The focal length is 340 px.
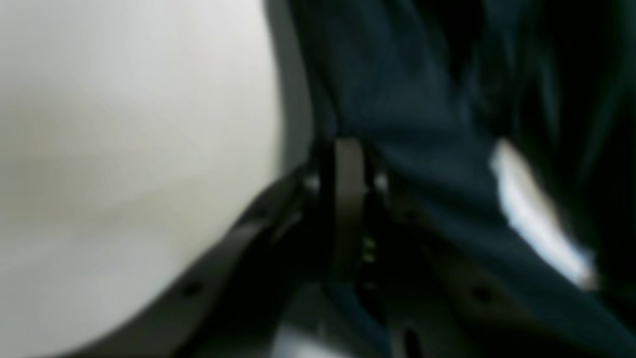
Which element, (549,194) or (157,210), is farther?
(549,194)

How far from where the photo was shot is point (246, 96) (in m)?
0.130

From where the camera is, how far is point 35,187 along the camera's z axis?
112 millimetres

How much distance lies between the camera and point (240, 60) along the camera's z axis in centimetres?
12.8

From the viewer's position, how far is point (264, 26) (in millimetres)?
129

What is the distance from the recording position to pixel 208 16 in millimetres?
122

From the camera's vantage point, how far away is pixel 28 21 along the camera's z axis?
10.5 cm

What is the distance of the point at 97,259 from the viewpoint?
0.394 feet

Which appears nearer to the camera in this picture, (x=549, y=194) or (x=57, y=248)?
(x=57, y=248)

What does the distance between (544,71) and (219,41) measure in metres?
0.159

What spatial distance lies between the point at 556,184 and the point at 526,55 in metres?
0.072

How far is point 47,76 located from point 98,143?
0.024 m

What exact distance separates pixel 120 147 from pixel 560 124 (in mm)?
205

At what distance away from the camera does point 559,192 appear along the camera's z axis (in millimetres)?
182

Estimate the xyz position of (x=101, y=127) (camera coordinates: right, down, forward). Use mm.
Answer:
(-71, -17, 116)

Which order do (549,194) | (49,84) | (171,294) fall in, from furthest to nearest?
(549,194), (49,84), (171,294)

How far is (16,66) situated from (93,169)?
0.036 m

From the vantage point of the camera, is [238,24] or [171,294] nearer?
[171,294]

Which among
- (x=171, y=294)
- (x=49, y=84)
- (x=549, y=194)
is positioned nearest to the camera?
(x=171, y=294)

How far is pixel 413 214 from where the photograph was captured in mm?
85

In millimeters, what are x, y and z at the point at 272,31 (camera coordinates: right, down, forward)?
(-17, -55, 130)

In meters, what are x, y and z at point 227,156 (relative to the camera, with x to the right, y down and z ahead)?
(-0.034, -0.008, 0.131)
